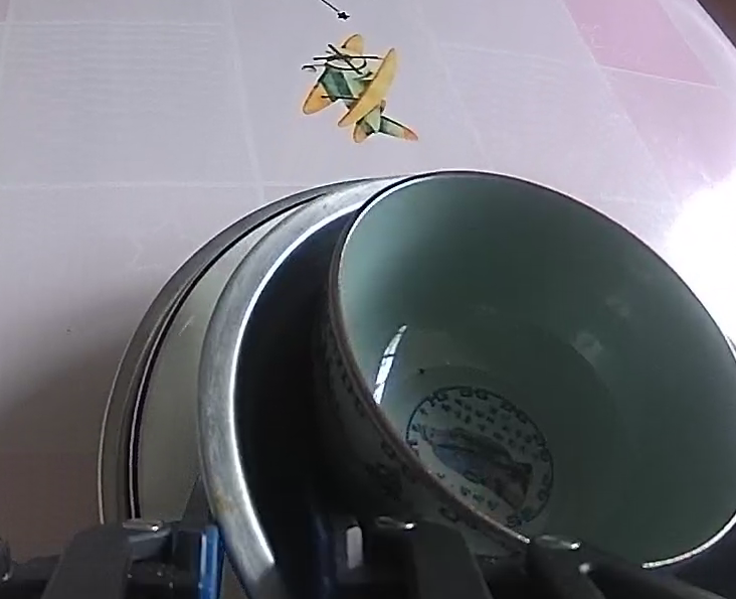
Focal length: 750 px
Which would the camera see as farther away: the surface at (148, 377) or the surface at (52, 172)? The surface at (52, 172).
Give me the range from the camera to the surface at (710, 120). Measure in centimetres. 39.7 centimeters.
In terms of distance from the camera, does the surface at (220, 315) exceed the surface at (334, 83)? No.
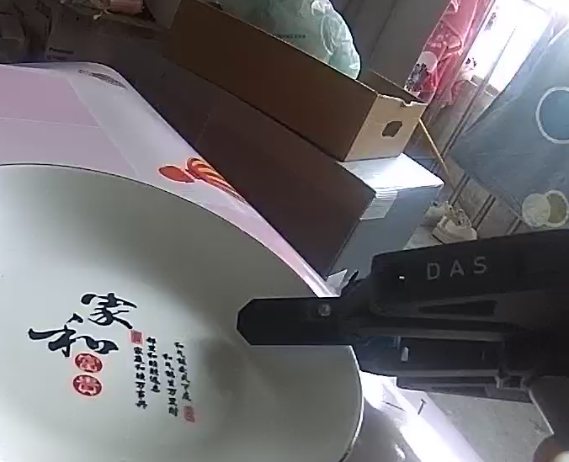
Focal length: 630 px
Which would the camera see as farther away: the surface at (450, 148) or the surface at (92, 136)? The surface at (450, 148).
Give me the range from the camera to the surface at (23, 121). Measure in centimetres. 38.1 centimeters.
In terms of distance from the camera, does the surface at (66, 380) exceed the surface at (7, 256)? No.
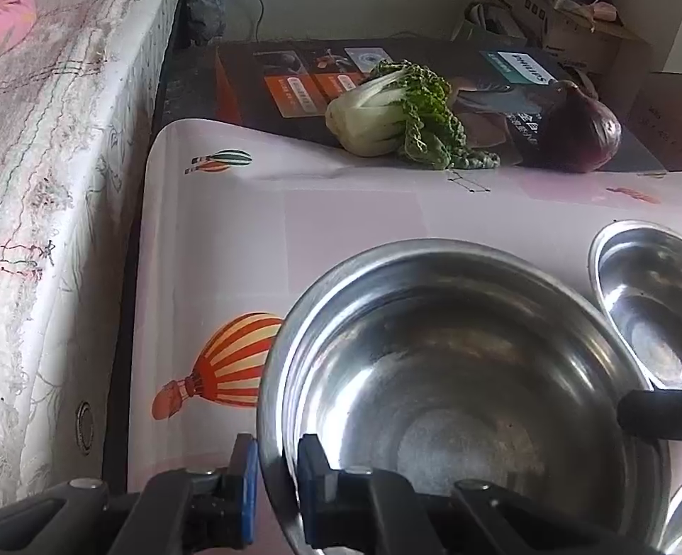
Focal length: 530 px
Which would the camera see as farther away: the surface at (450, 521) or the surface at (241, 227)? The surface at (241, 227).
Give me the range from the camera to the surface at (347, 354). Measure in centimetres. 18.2 centimeters.
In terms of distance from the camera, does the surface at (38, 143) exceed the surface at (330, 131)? No.
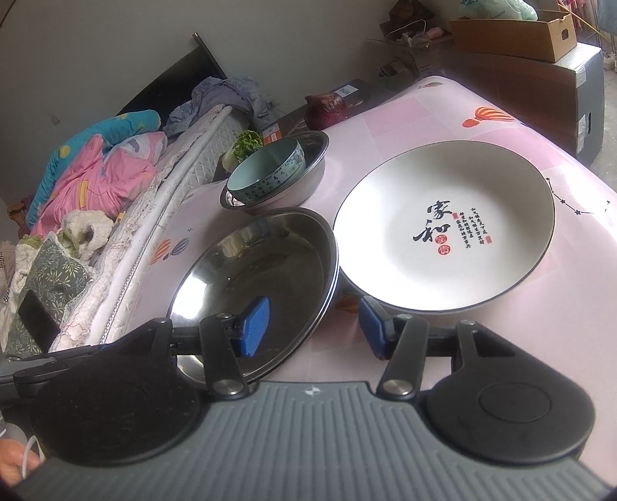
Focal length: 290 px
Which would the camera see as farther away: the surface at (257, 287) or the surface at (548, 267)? The surface at (257, 287).
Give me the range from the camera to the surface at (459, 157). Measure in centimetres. 24.4 centimeters.
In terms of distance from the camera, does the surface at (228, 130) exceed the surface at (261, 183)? Yes.
